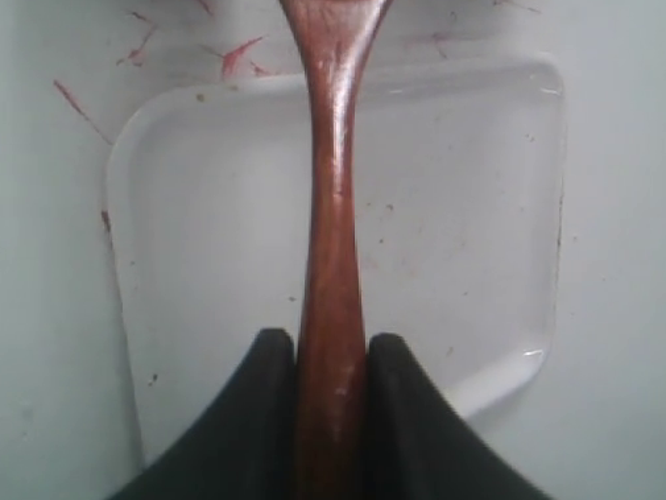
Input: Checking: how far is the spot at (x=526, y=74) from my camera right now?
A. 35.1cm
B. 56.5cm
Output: A.
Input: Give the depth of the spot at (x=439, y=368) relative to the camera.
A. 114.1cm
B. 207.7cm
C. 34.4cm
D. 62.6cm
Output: C.
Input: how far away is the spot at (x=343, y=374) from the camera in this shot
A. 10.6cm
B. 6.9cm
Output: A.
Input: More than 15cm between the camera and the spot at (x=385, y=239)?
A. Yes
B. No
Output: A.
